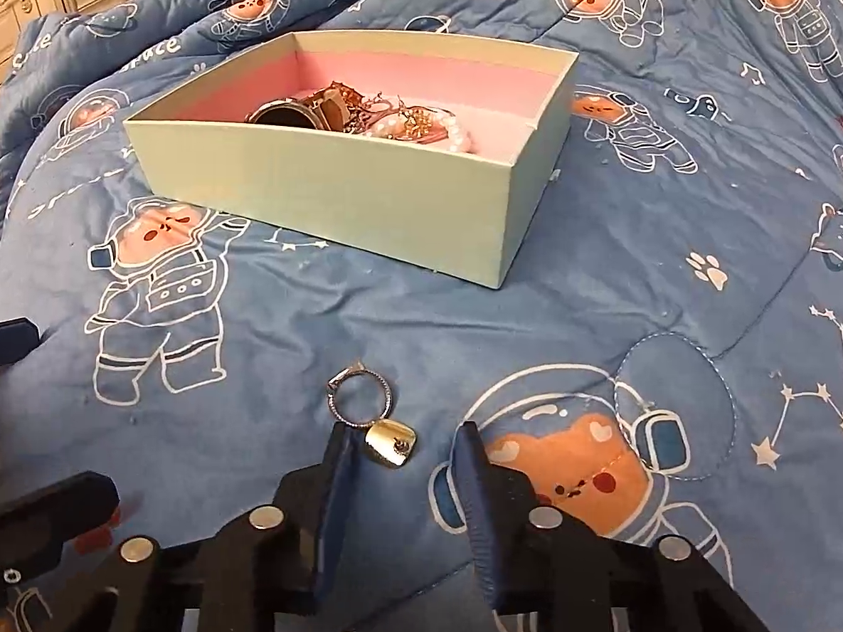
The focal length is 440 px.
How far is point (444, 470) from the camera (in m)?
0.12
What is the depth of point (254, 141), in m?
0.15
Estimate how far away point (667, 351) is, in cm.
13.5
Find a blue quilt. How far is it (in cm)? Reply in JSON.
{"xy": [721, 345], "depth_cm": 13.4}
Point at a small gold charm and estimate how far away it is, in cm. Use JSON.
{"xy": [389, 441], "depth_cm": 12.0}
